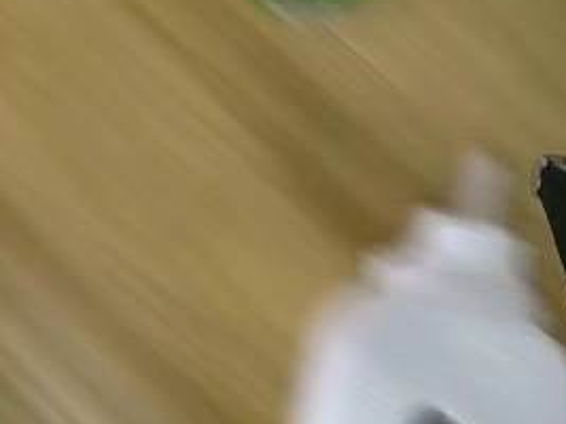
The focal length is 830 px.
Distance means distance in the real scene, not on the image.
So how far is the spot at (41, 24) from the spot at (73, 168)? A rough figure will do.
Answer:
About 4 cm.
Would the spot at (164, 83) be more than 40 cm from the camera in this shot? Reply YES or NO.
Answer:
NO.
How far does the spot at (41, 24) lie from the point of view of this shot? A rough figure will do.
Answer:
About 22 cm.
How far from the camera would you say the spot at (73, 168) is? A rough figure will do.
Answer:
About 21 cm.
Report the depth value at the spot at (96, 221). A rough figure will do.
Answer:
About 21 cm.
Is the spot at (104, 213) in excess of 9 cm from the lens? Reply YES or NO.
Answer:
YES.
Give me the range from the camera to the spot at (162, 104). A rough figure will do.
Answer:
About 21 cm.
